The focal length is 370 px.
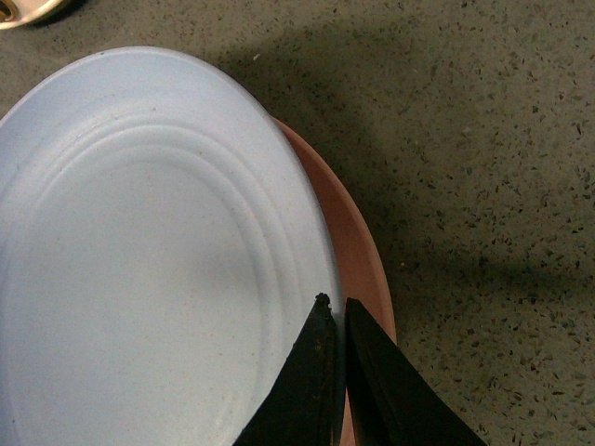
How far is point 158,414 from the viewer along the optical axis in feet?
0.453

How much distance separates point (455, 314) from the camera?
14.3 centimetres

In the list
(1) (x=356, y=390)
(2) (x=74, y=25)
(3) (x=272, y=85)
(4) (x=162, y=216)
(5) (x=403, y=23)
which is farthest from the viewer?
(2) (x=74, y=25)

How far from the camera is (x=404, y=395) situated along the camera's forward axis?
6.6cm

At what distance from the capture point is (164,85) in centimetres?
14.5

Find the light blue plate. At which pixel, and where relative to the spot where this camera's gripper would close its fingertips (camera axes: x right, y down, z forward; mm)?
(149, 270), offset (-67, -5, 48)

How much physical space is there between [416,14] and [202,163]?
0.120 meters

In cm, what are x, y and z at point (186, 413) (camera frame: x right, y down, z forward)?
(-4.1, 6.8, 13.4)

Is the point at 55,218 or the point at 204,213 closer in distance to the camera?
the point at 204,213

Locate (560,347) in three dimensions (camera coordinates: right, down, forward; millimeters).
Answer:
(92, 42, 129)

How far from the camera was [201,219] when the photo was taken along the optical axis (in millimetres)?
143

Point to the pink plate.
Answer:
[358, 251]

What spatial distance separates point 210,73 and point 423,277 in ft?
0.363

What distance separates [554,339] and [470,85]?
0.104 m

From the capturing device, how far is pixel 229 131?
0.136 m

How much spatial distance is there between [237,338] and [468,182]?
0.108 m

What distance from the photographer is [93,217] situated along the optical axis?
0.165 metres

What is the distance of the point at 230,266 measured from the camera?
5.37 inches

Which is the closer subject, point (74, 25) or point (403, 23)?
point (403, 23)
